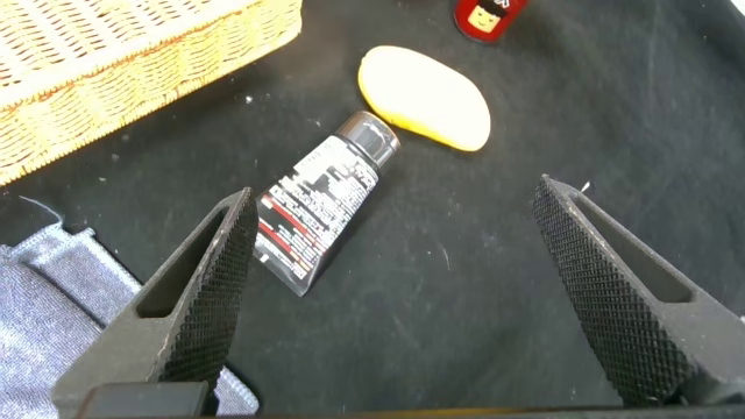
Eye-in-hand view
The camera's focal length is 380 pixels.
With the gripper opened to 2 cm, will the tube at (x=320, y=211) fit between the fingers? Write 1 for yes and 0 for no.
0

